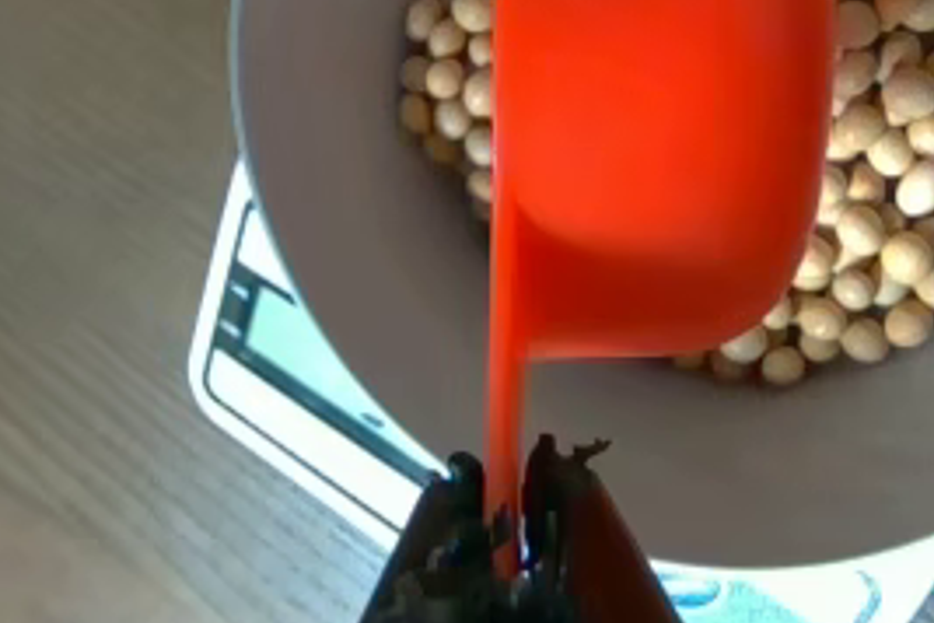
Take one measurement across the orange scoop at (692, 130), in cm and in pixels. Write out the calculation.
True size ≈ 2.9 cm
Opposite edges: (499, 127), (824, 133)
Apparent size = √((824 - 499)² + (133 - 127)²) = 325 px
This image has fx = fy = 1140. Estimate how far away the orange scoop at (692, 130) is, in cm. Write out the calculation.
Distance = focal length × true size / apparent size = 1140 × 2.9 / 325 = 10.2 cm
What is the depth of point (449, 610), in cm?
7.4
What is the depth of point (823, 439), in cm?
14.9
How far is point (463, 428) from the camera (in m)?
0.155
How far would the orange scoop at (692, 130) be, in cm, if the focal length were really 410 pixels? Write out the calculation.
Distance = focal length × true size / apparent size = 410 × 2.9 / 325 = 3.7 cm
